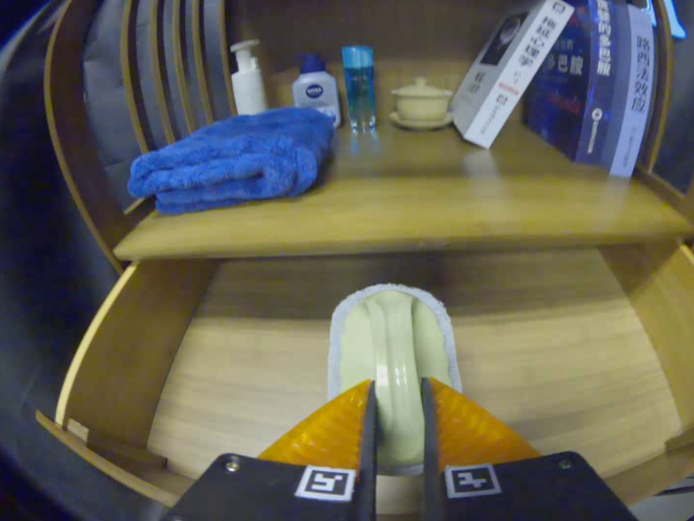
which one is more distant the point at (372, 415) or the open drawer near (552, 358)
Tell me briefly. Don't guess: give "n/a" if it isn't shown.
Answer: The open drawer near (552, 358) is the farther one.
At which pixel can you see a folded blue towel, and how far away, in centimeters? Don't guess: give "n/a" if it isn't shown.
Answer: (229, 158), 23.2 cm
